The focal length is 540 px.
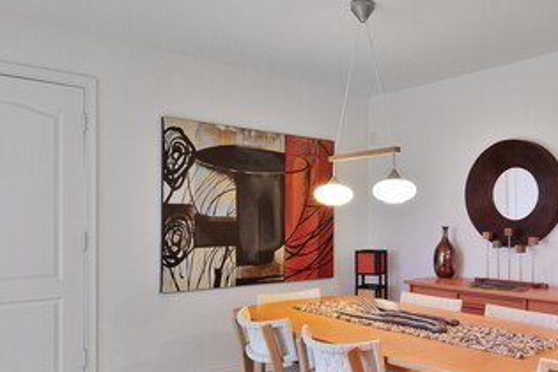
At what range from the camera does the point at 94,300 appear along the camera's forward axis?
370 centimetres

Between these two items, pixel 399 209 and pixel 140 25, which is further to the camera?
pixel 399 209

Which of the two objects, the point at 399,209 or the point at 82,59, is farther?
the point at 399,209

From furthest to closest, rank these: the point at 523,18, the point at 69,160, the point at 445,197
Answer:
1. the point at 445,197
2. the point at 69,160
3. the point at 523,18

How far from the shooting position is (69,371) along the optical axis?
3608 millimetres

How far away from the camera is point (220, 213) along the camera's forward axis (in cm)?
416

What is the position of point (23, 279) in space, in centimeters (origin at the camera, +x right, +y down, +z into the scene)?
(-149, 57, 351)

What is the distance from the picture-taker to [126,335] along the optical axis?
3799 mm

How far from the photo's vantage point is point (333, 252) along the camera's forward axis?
4752 millimetres

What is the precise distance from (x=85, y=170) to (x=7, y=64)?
723mm

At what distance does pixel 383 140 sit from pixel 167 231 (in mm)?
2135

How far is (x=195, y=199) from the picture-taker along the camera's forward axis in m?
4.06

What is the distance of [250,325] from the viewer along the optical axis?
2.51 metres

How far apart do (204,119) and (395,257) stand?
202 centimetres

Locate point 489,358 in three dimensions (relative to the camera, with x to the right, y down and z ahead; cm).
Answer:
(80, 66, 193)

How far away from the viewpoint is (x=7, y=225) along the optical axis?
3.47m

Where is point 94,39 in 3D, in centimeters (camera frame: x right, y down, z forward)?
(-114, -92, 380)

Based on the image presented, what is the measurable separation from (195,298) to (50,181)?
123cm

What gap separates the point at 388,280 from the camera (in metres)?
4.81

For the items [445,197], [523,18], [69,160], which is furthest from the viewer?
[445,197]

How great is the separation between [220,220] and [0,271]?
1400mm

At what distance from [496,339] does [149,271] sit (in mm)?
2489

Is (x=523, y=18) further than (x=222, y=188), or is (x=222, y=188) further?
(x=222, y=188)
